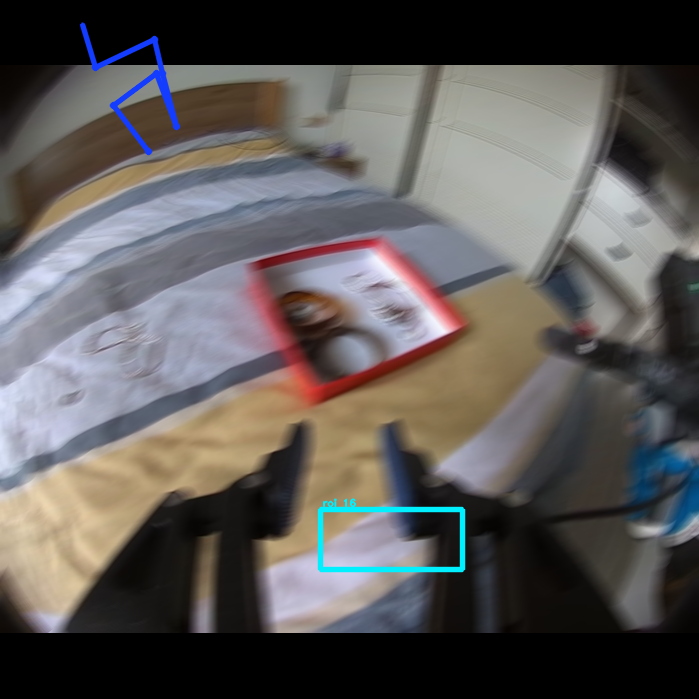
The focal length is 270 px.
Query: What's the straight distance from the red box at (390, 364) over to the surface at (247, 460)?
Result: Approx. 16.8cm
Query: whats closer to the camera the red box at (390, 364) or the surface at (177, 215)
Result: The red box at (390, 364)
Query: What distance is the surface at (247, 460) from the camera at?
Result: Approx. 21.3cm
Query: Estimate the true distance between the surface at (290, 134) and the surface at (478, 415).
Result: Approx. 206.3cm
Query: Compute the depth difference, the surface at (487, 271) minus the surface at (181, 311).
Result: Approx. 17.1cm
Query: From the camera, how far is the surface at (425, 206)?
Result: Approx. 129.4cm
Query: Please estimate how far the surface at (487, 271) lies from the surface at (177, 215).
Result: Approx. 71.8cm
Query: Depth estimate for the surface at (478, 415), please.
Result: Approx. 27.1cm
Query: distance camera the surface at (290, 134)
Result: Approx. 137.4cm
